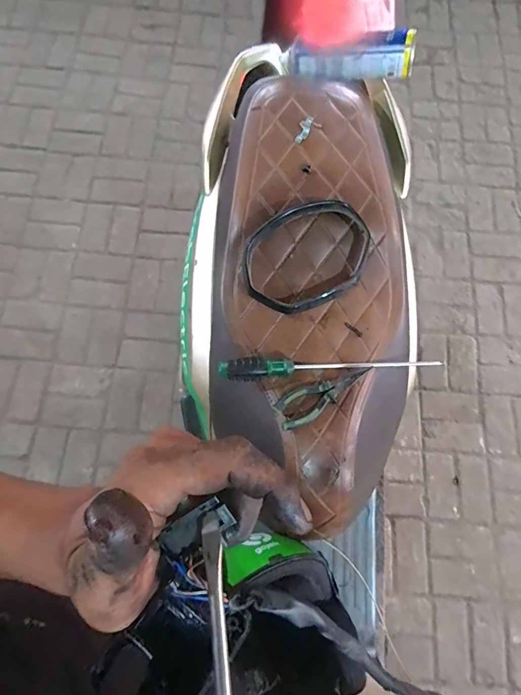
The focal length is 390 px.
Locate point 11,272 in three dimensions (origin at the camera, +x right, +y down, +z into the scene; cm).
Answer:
(-89.8, -27.1, 140.0)

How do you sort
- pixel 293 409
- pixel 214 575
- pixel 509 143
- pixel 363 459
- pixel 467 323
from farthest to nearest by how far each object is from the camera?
1. pixel 509 143
2. pixel 467 323
3. pixel 363 459
4. pixel 293 409
5. pixel 214 575

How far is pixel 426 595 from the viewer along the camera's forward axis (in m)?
1.149

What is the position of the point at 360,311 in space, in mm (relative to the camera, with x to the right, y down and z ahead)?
(155, -55, 600)

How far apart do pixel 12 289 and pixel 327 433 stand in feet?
4.348

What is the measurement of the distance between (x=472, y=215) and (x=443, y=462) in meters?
0.978

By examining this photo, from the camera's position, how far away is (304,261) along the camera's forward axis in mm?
597

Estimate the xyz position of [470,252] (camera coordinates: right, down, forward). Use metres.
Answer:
(0.798, -0.362, 1.470)

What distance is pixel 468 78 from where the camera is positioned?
1734 mm

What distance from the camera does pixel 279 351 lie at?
1.939 feet

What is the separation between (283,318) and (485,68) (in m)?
1.989

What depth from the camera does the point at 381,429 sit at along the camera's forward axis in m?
0.677

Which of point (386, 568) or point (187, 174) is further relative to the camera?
point (187, 174)

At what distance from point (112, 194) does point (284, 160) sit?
118.1cm

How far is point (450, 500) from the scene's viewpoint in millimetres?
1232

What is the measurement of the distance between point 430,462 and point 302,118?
3.653 feet

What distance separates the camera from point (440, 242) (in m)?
1.523

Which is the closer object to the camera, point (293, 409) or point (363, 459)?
point (293, 409)

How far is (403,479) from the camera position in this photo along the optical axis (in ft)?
4.165

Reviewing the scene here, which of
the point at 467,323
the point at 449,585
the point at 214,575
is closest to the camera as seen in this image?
the point at 214,575

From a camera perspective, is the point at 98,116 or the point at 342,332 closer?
the point at 342,332

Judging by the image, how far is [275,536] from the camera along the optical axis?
23.88 inches

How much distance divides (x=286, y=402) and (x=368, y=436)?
20.7cm
